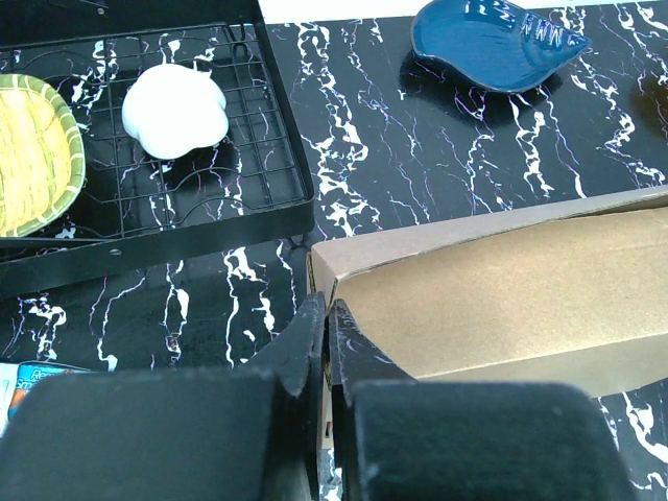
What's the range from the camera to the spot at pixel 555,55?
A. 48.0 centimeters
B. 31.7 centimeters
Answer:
A. 48.0 centimeters
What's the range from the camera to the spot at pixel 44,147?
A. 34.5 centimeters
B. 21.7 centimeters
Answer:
A. 34.5 centimeters
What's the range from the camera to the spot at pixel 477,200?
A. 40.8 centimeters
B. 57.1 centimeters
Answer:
A. 40.8 centimeters
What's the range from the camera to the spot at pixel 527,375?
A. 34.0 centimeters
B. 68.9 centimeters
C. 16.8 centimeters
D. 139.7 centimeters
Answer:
C. 16.8 centimeters
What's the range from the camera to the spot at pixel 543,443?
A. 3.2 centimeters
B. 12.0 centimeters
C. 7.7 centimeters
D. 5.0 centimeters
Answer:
A. 3.2 centimeters
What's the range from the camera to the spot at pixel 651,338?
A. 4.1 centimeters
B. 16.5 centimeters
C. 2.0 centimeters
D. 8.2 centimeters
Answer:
B. 16.5 centimeters
